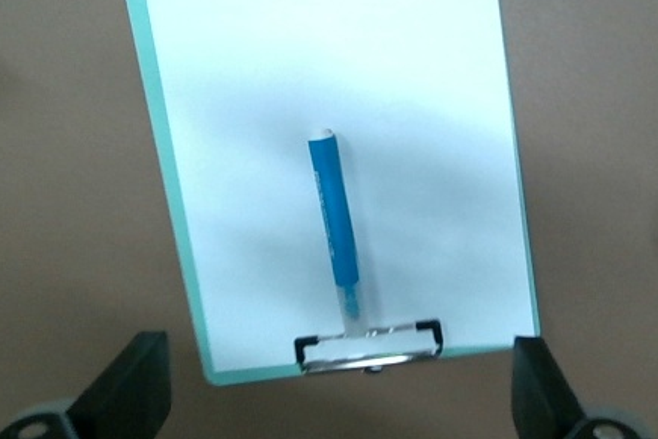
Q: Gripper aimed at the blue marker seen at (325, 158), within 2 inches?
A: yes
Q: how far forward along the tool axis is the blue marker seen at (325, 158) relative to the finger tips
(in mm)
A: 192 millimeters
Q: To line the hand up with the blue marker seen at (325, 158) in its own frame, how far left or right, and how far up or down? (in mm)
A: left 23 millimeters, up 25 millimeters
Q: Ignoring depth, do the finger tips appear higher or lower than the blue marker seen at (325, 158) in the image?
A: lower
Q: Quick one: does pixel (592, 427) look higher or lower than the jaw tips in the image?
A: lower
